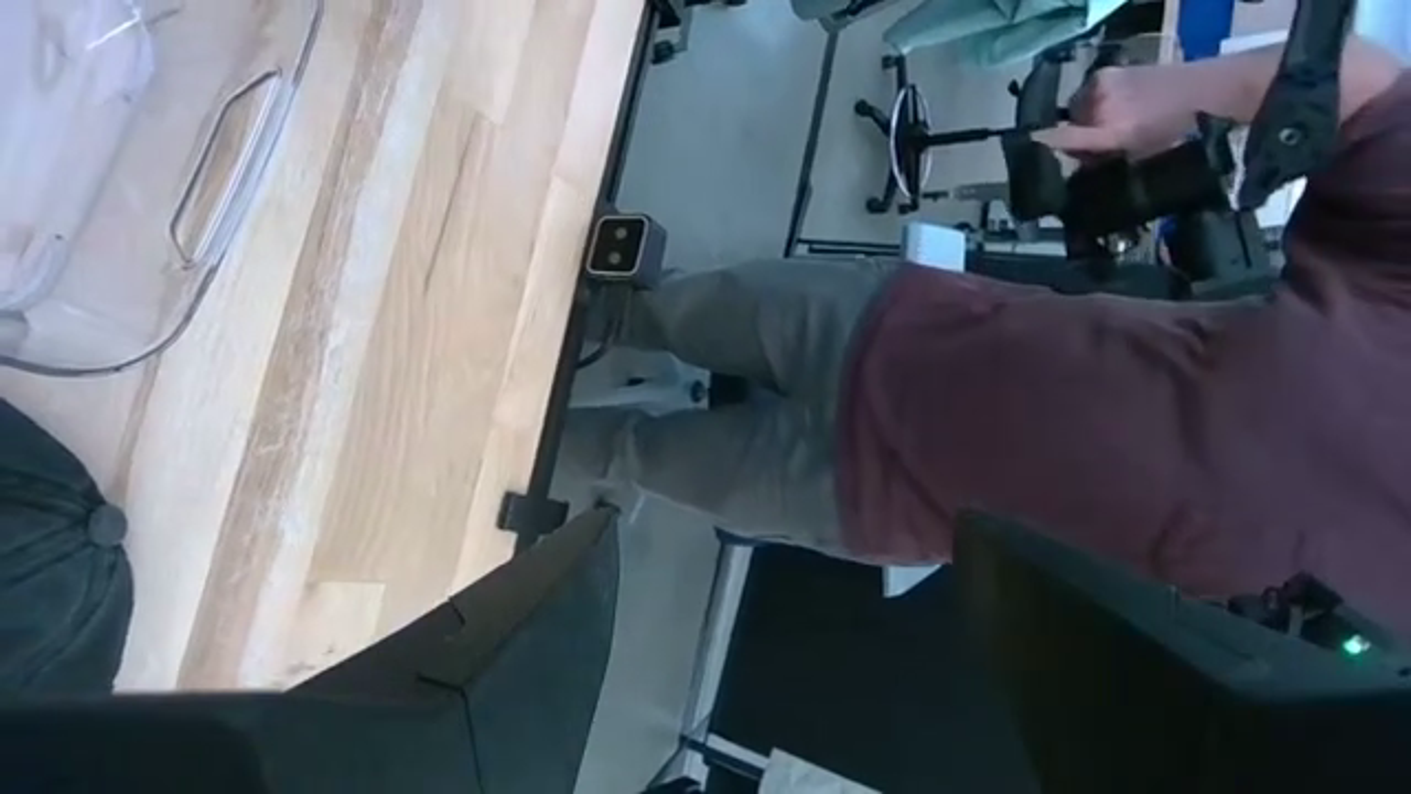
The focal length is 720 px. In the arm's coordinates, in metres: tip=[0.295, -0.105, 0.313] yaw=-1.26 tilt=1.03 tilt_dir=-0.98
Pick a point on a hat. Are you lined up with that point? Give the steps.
Hat: at (67, 574)
Going straight down, the gripper lands at: (48, 407)
Gap right in the image ~ -0.005 m, ignoring height (the point only appears right of the landing spot because of the viewpoint)
Gap up in the image ~ -0.062 m
Image right, in the arm's axes = (cos(yaw), sin(yaw)) = (cos(-1.26), sin(-1.26)) = (0.306, -0.952)
Image up, in the arm's axes = (-sin(yaw), cos(yaw)) = (0.952, 0.306)
Move = gap right * image right + gap up * image up = -0.005 * (0.306, -0.952) + (-0.062) * (0.952, 0.306) = (-0.061, -0.014) m
New position = tip + move = (0.295, -0.105) + (-0.061, -0.014) = (0.234, -0.119) m
Length of the move = sqrt((-0.061)**2 + (-0.014)**2) = 0.063 m
Lined up (within 0.02 m)? 0.063 >= 0.02, so no
